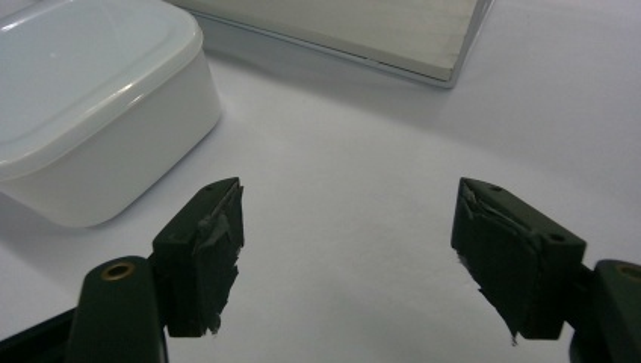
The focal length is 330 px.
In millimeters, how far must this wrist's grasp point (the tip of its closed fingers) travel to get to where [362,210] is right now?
69

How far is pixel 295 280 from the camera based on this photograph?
160 mm

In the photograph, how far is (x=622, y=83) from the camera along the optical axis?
22.0 centimetres

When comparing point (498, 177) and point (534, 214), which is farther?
point (498, 177)

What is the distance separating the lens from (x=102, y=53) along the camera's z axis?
0.16 metres

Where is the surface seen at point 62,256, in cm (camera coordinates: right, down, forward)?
(-13.6, 4.0, 17.3)

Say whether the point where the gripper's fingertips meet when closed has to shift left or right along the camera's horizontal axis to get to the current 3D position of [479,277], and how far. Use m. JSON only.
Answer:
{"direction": "right", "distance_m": 0.033}

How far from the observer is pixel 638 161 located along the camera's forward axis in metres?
0.19

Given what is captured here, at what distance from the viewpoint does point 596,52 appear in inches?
9.38

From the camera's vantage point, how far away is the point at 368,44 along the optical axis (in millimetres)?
235

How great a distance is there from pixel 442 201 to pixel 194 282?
0.15 meters

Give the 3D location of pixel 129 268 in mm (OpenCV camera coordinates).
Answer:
(-38, 18, 66)

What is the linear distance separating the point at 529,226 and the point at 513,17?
26.9cm

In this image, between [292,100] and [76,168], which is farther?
[292,100]

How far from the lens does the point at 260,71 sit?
24.8 centimetres

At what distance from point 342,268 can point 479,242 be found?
0.288ft

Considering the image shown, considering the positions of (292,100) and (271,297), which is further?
(292,100)

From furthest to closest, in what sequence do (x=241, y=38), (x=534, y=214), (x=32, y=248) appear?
(x=241, y=38) → (x=32, y=248) → (x=534, y=214)

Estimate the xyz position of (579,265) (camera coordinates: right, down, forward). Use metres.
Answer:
(0.052, 0.017, 0.065)

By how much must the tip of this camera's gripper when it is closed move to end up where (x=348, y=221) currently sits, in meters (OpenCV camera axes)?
(0.006, 0.015, 0.064)

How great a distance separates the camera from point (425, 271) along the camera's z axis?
15.9 cm

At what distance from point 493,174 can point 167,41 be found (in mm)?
190

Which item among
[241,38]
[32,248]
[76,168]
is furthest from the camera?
[241,38]

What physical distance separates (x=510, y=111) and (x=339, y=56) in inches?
4.92

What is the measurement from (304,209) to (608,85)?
222mm

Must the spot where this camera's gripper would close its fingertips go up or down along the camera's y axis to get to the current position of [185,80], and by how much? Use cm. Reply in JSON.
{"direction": "up", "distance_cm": 5.9}

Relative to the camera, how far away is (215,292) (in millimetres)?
75
